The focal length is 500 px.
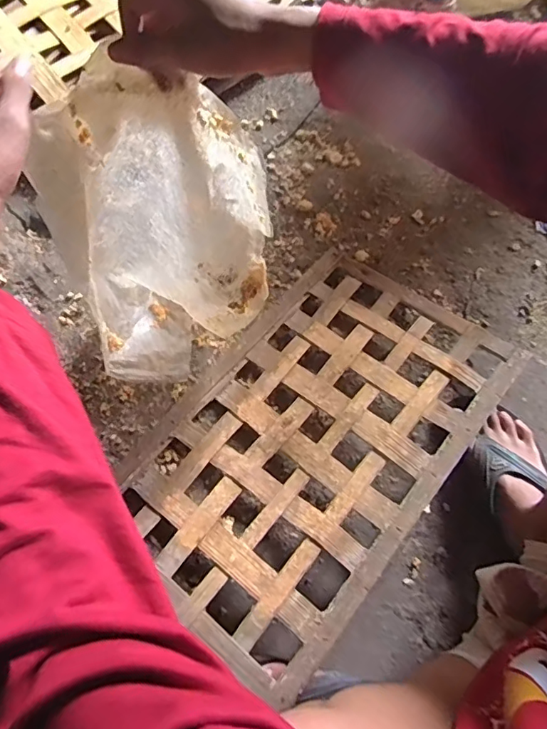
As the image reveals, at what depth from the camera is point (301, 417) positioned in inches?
26.34

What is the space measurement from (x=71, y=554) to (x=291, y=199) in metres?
0.70

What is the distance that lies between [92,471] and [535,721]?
247mm

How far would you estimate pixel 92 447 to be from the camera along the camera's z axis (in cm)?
31.4

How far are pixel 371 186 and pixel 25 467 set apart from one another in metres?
0.74

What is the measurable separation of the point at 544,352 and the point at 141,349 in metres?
0.57

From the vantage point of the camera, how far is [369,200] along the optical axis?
0.84m

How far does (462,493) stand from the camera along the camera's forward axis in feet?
2.10

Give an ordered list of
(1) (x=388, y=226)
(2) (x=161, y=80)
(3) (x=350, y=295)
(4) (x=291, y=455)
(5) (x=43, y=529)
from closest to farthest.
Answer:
1. (5) (x=43, y=529)
2. (2) (x=161, y=80)
3. (4) (x=291, y=455)
4. (3) (x=350, y=295)
5. (1) (x=388, y=226)

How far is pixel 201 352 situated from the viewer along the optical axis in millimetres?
724

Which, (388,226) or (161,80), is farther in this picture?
(388,226)

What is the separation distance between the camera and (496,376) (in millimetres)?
664

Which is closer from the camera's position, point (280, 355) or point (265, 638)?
point (265, 638)

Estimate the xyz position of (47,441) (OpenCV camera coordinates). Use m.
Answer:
(-0.125, 0.042, 0.276)

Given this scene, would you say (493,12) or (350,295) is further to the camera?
(493,12)

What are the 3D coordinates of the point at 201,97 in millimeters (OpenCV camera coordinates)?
(-59, -222, 410)

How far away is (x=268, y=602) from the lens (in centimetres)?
57.2

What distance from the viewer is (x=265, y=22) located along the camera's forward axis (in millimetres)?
318

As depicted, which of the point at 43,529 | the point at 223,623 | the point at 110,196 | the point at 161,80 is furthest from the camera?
the point at 223,623

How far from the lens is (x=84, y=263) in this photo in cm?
45.1

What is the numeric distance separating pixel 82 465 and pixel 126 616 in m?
0.09

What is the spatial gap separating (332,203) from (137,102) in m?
0.51

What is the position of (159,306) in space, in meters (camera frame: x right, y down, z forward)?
(-0.169, -0.087, 0.741)
